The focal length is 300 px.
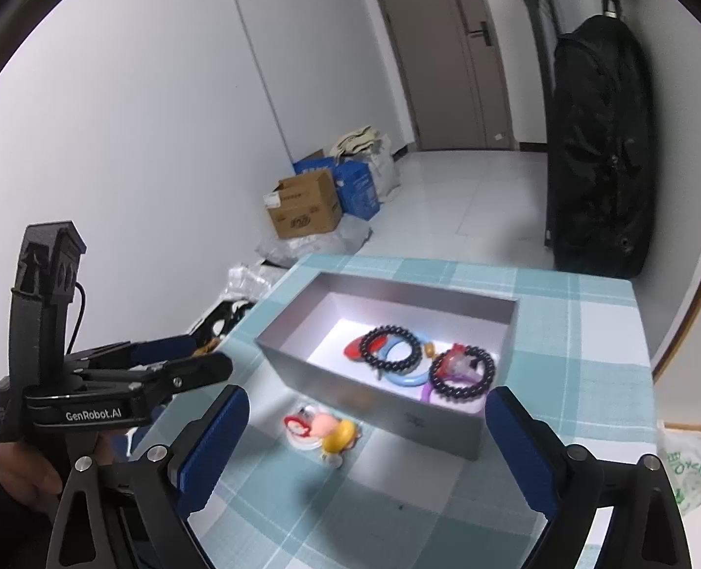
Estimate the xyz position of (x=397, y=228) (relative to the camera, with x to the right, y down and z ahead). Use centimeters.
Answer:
(21.3, -25.6, 135.8)

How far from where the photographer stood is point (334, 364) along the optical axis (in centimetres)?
27.1

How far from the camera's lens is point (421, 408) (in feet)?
0.498

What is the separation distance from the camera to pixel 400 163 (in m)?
2.210

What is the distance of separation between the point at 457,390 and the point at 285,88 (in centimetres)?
154.3

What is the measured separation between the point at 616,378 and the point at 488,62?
2.396 meters

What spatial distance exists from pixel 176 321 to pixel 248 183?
2.077 ft

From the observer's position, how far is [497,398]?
0.089m

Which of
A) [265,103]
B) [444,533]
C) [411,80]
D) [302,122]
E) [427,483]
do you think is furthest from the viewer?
[411,80]

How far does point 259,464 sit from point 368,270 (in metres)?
0.258

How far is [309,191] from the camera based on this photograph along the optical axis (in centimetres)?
113.7

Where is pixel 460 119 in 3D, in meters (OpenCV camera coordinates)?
(0.861, -1.347, 2.060)

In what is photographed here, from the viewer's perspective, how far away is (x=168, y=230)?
93.0 cm

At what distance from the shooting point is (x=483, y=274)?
0.315 metres

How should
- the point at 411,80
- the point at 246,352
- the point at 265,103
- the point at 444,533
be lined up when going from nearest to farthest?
the point at 444,533
the point at 246,352
the point at 265,103
the point at 411,80

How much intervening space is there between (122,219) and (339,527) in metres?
1.046

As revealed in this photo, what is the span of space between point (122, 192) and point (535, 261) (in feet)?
4.707

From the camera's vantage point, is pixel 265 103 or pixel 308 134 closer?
pixel 265 103

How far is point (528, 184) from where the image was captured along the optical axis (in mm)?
1431

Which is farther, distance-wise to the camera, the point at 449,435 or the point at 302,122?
the point at 302,122

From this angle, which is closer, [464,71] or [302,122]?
[302,122]

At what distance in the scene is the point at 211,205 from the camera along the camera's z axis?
106.5 cm

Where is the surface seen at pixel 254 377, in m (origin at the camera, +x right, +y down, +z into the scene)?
(-0.097, 0.093, 0.284)
